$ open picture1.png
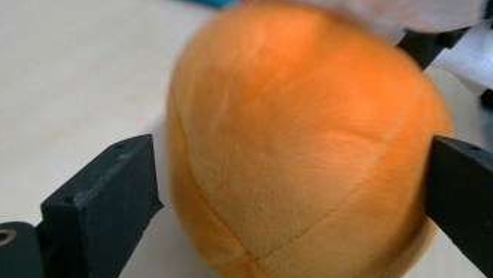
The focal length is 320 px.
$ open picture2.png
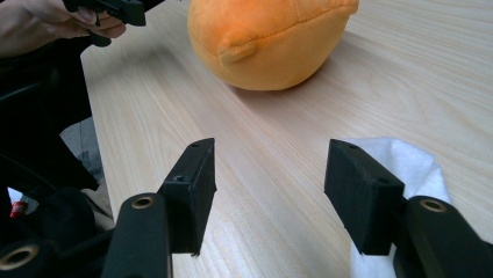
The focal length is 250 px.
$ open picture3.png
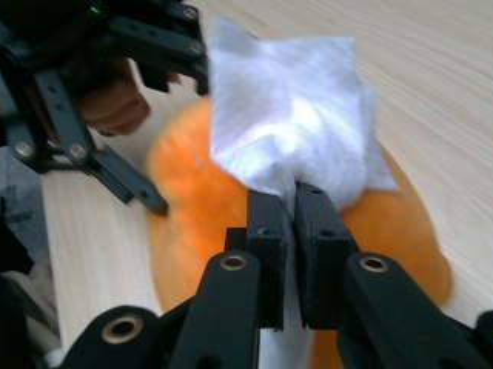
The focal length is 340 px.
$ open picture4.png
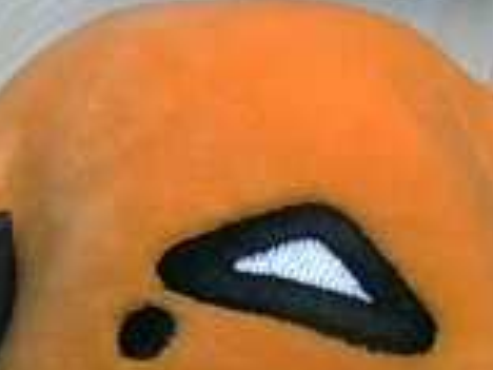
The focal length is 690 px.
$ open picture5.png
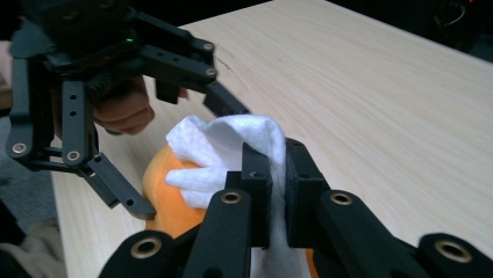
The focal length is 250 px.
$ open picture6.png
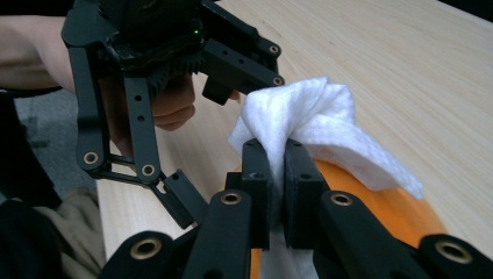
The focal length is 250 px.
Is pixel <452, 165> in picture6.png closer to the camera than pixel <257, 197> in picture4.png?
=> no
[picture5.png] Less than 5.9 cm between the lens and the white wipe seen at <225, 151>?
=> no
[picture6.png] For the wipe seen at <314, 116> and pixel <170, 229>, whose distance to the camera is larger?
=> pixel <170, 229>
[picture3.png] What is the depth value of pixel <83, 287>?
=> 22.2 cm
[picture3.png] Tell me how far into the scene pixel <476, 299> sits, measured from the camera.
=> 16.9 cm
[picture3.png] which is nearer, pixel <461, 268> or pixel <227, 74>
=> pixel <227, 74>
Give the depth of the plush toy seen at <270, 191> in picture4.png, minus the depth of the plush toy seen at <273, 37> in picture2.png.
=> -9.3 cm
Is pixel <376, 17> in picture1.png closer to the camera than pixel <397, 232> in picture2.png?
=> no
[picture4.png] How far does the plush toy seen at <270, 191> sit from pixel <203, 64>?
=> 2.0 cm
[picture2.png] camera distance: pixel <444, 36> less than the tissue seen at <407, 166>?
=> no
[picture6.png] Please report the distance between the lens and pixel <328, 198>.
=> 6.8 cm
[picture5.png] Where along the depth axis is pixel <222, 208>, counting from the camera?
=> 6.4 cm
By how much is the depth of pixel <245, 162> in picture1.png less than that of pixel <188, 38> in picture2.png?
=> 28.1 cm
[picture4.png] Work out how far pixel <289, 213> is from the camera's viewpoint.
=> 8.2 cm
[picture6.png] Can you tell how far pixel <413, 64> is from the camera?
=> 33.6 cm
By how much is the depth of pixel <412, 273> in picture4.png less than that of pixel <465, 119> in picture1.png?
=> 19.4 cm
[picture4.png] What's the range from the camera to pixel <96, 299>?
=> 7.8 cm
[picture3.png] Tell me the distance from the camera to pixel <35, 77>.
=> 16.3 cm
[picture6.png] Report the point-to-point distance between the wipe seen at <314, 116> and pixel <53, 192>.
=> 44.2 cm
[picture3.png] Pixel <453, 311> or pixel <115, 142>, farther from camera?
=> pixel <115, 142>
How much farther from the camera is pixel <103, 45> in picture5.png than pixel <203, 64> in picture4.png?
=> 6.2 cm
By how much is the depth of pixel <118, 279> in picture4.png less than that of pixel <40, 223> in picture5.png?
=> 28.4 cm
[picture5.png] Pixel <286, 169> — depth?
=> 8.8 cm
